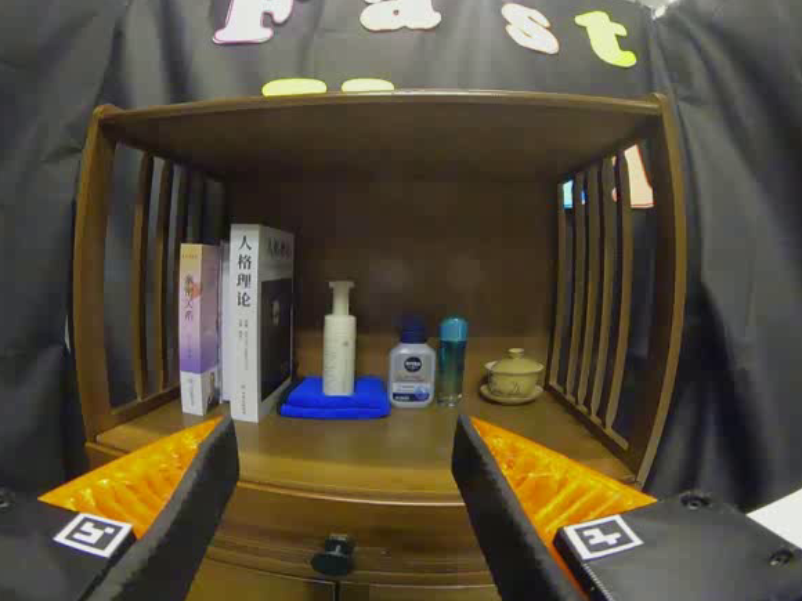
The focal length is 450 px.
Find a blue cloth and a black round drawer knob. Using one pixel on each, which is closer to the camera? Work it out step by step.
Blue cloth: at (307, 404), depth ≈ 52.3 cm
Black round drawer knob: at (331, 563), depth ≈ 30.4 cm
Compare the depths: 30.4 < 52.3
Answer: black round drawer knob
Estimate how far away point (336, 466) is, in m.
0.39
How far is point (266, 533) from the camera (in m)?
0.34
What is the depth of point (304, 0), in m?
1.11
